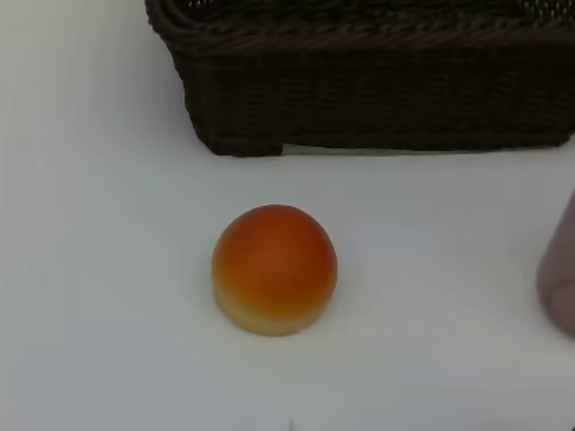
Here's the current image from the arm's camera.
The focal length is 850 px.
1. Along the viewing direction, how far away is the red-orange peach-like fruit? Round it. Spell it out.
seventeen inches
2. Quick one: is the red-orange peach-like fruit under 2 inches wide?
no
